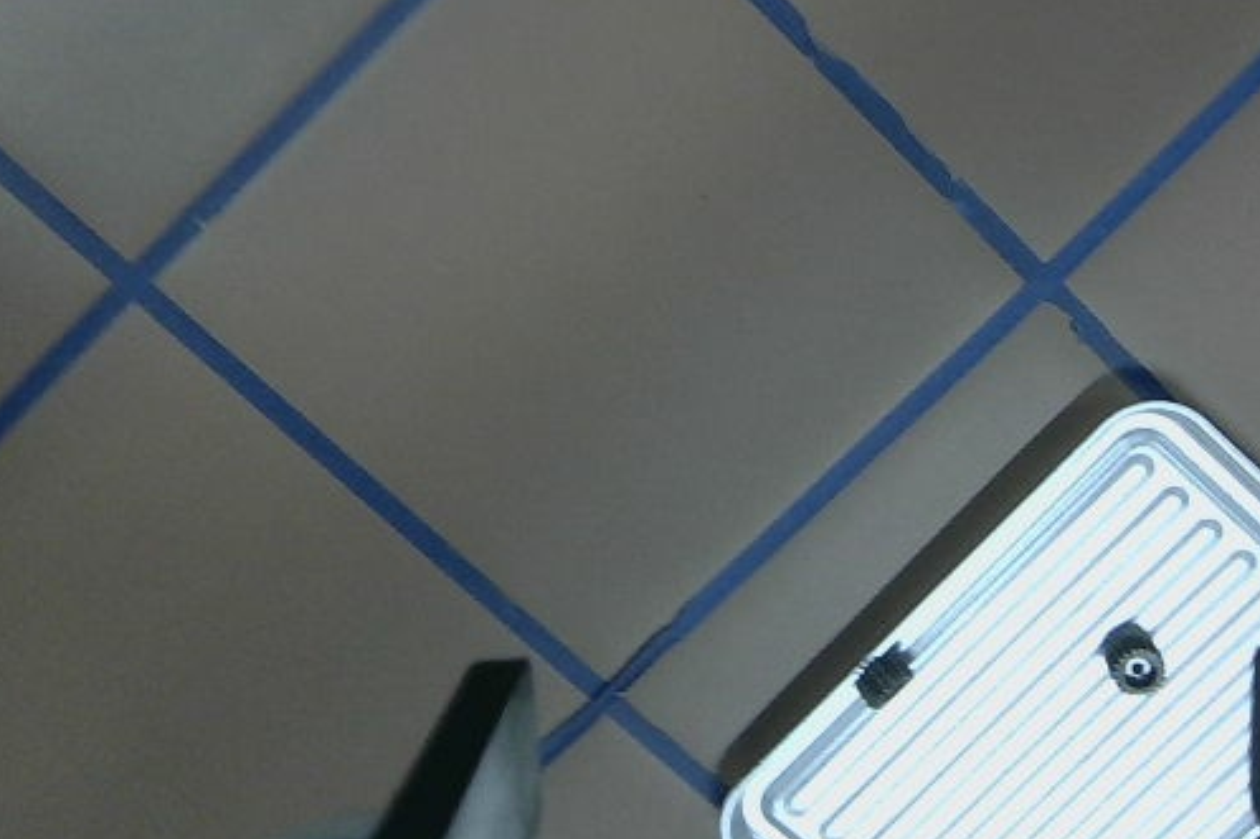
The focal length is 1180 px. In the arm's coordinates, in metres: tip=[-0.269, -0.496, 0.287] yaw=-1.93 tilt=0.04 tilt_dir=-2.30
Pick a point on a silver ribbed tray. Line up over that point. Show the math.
Silver ribbed tray: pixel (1010, 751)
Going straight down, the gripper lands at: (800, 312)
Error right in the picture ~ 0.082 m
Error up in the picture ~ -0.183 m
Picture right, in the arm's axes = (cos(yaw), sin(yaw)) = (cos(-1.93), sin(-1.93)) = (-0.352, -0.936)
Picture up, in the arm's axes = (-sin(yaw), cos(yaw)) = (0.936, -0.352)
Move = error right * picture right + error up * picture up = 0.082 * (-0.352, -0.936) + (-0.183) * (0.936, -0.352) = (-0.200, -0.012) m
New position = tip + move = (-0.269, -0.496) + (-0.200, -0.012) = (-0.469, -0.508) m
Length of the move = sqrt((-0.200)**2 + (-0.012)**2) = 0.200 m
Already lined up (within 0.02 m)? 0.200 >= 0.02, so no
